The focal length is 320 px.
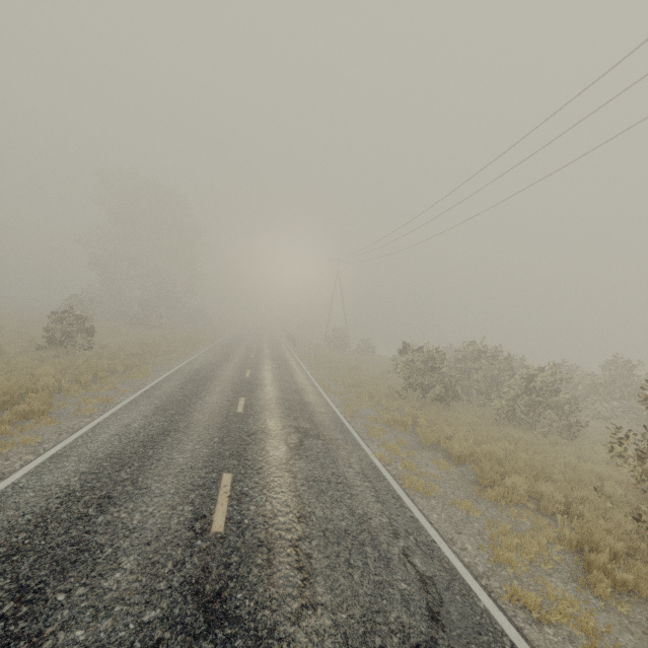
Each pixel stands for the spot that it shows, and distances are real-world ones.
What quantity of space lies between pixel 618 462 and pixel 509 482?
224 centimetres

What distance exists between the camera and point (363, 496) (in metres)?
6.46

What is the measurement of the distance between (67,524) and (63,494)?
937 mm

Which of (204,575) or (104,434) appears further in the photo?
(104,434)

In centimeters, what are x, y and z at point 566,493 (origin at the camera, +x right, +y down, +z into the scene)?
(569, 399, 758)

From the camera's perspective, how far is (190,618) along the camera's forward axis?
343 cm

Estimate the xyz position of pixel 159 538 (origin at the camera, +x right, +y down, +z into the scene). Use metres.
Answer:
(-2.29, 3.01, 4.52)

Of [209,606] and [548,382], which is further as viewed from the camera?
[548,382]

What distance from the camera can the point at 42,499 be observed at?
5.15 meters

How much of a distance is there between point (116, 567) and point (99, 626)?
0.79 m

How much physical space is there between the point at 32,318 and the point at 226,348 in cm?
1690

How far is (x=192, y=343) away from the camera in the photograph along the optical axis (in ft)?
89.6

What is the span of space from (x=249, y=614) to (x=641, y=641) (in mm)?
5063

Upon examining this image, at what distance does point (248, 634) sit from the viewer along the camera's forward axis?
11.0 feet

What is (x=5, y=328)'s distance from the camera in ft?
73.4

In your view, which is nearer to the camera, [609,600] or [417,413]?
[609,600]

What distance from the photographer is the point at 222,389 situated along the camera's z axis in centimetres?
1310

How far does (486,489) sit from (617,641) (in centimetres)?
346

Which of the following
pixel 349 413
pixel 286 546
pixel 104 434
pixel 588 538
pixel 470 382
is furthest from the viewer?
pixel 470 382

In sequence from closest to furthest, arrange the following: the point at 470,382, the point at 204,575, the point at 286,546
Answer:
the point at 204,575
the point at 286,546
the point at 470,382

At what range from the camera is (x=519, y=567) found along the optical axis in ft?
17.4
